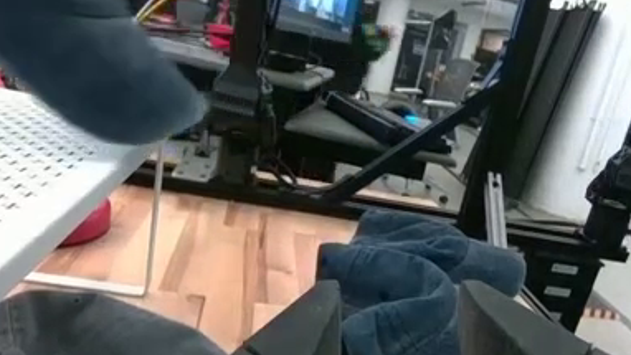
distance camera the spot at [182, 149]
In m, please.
approx. 0.796 m

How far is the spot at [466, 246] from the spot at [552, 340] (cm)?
approx. 42.4 cm

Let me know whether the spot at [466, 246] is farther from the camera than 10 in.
yes

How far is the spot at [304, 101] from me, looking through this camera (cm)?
approx. 106.6 cm

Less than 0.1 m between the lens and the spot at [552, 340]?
yes

